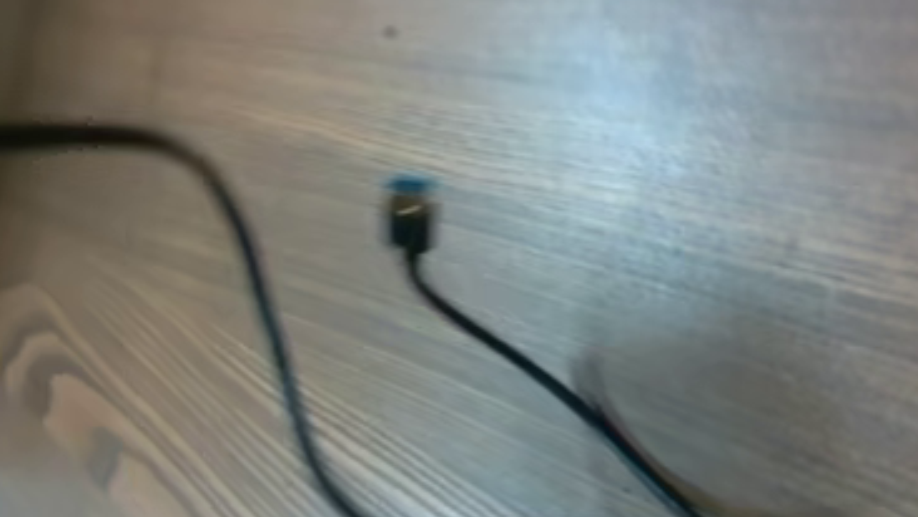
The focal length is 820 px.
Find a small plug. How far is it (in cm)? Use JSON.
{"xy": [407, 189], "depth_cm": 39.2}
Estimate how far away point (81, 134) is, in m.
0.649
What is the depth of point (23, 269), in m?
0.701
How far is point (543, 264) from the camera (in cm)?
33.5
